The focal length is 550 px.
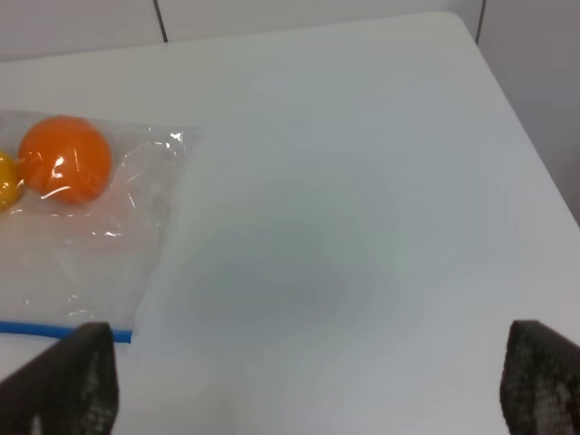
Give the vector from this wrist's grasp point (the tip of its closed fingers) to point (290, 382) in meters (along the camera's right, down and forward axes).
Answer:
(-0.004, 0.086, 0.269)

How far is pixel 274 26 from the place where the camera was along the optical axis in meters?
0.69

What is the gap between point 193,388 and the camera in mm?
390

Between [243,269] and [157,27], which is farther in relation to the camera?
[157,27]

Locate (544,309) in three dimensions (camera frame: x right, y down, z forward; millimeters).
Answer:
(188, 68, 417)

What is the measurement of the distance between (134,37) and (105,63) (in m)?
0.05

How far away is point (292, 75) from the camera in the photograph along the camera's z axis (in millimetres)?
625

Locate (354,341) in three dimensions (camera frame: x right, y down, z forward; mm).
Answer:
(46, 90, 407)

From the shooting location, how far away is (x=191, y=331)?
1.377ft

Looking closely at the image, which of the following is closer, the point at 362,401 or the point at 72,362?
the point at 72,362

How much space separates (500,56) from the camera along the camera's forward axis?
2.470 ft

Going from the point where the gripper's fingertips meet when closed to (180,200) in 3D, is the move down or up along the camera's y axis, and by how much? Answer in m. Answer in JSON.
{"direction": "up", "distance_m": 0.046}

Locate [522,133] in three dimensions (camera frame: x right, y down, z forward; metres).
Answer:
(0.226, -0.083, 0.546)

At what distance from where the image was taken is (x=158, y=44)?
679mm

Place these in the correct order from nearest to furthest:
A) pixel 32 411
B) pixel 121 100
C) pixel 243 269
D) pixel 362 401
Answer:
pixel 32 411 < pixel 362 401 < pixel 243 269 < pixel 121 100

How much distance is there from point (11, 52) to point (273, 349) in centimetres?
51.0

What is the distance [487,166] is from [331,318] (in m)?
0.22

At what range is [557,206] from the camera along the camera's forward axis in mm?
483

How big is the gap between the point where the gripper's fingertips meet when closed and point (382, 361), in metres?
0.29

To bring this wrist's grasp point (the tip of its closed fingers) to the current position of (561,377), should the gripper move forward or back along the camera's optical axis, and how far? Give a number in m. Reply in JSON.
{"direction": "back", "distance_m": 0.023}

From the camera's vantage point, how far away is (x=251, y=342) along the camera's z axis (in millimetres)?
411

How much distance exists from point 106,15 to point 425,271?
18.60 inches

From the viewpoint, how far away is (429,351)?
0.40 metres

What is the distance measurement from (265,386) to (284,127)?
0.28 meters

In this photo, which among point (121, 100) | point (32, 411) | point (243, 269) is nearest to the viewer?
point (32, 411)

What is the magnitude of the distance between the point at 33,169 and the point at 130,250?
0.365 feet

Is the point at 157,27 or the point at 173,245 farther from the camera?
the point at 157,27
